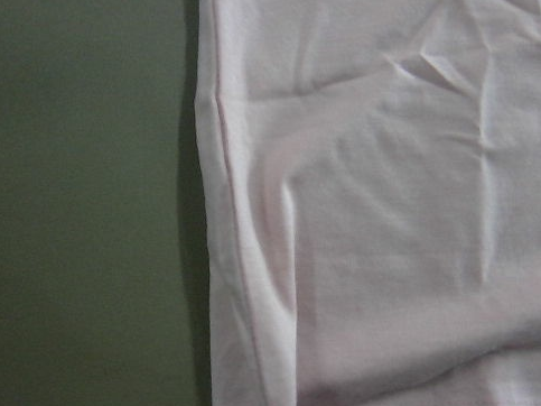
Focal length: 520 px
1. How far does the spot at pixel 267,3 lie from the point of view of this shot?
7.5 inches.
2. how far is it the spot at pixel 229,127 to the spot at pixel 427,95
2.9 inches.
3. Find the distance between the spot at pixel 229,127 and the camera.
7.1 inches.
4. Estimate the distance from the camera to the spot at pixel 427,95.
7.6 inches.
